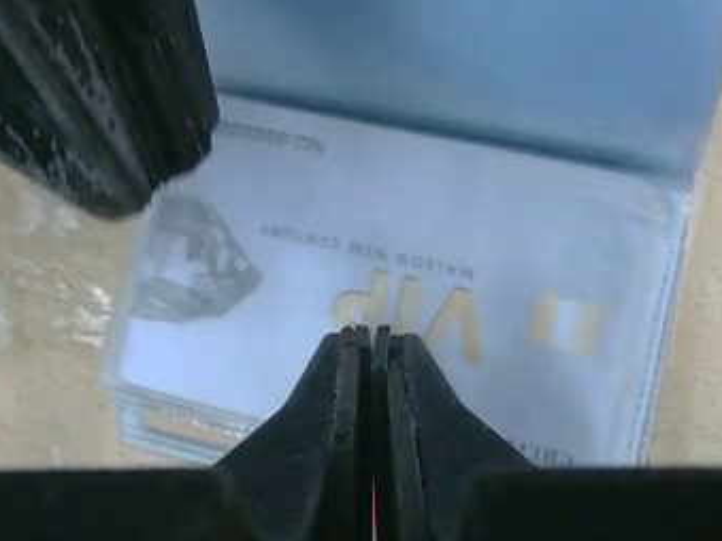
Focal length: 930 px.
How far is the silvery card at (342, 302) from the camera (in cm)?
16.3
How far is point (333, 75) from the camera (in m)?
0.167
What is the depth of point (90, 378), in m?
0.192
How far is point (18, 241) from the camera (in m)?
0.194
